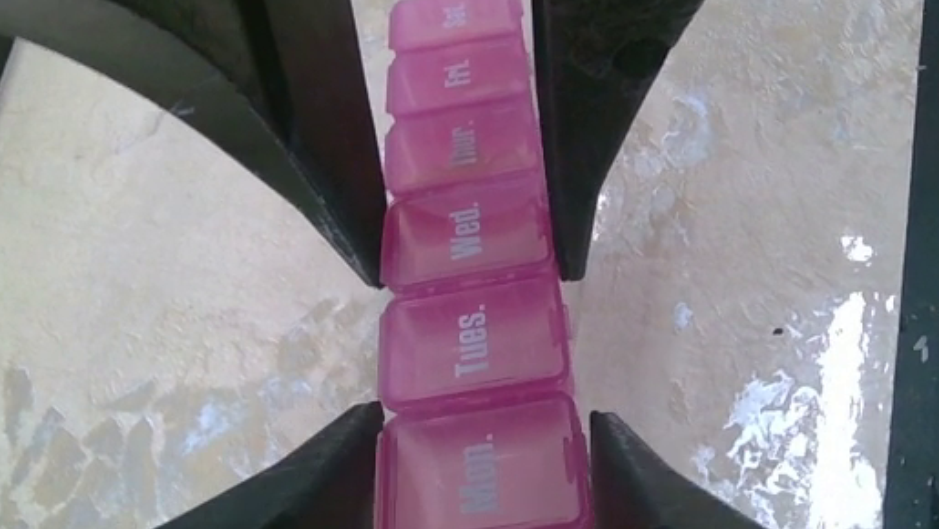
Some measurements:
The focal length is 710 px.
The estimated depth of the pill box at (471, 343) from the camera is 14.3 cm.
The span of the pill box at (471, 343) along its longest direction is 3.9 cm.
